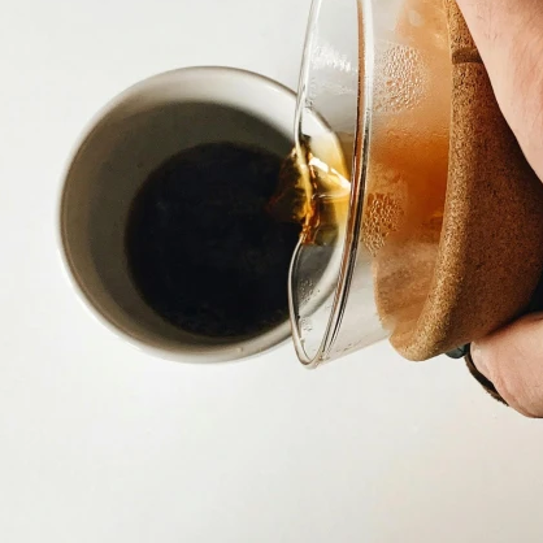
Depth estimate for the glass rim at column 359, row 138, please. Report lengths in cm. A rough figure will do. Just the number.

26

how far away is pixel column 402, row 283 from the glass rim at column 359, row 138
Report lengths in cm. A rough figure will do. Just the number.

5

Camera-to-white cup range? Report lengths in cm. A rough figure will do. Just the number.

38

